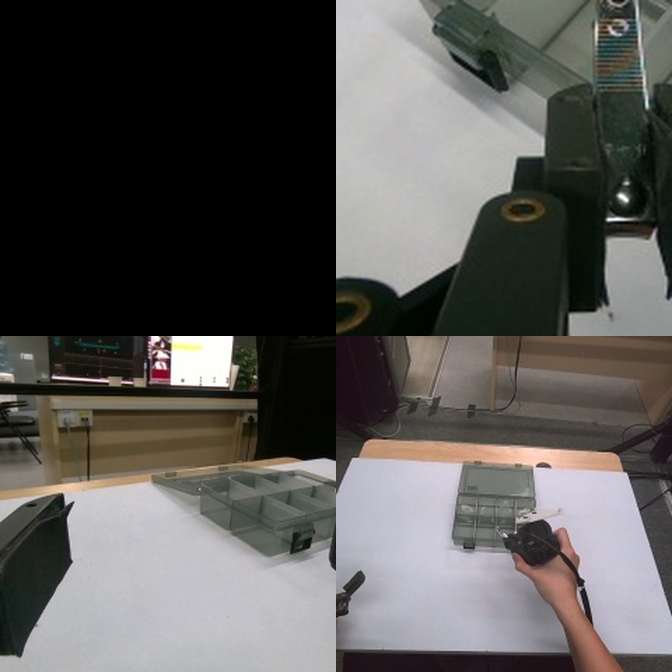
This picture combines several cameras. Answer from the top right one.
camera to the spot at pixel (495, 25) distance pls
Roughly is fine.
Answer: 0.17 m
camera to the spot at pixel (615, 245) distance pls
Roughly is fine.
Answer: 0.18 m
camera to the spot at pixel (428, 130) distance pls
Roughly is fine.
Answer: 0.21 m
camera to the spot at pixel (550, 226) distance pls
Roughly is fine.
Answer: 0.07 m
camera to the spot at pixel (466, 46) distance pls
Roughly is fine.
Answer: 0.18 m
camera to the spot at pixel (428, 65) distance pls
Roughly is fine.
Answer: 0.22 m
